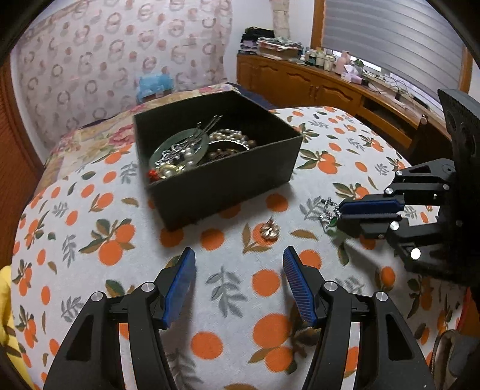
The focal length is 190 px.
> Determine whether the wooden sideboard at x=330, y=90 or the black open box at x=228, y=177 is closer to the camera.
That's the black open box.
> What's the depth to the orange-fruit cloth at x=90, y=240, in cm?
The camera is 13.2 cm from the orange-fruit cloth at x=90, y=240.
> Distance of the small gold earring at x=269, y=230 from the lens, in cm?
Around 14.7 cm.
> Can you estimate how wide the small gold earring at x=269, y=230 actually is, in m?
roughly 0.016 m
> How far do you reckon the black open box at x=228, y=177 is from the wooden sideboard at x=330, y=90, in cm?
roughly 139.2 cm
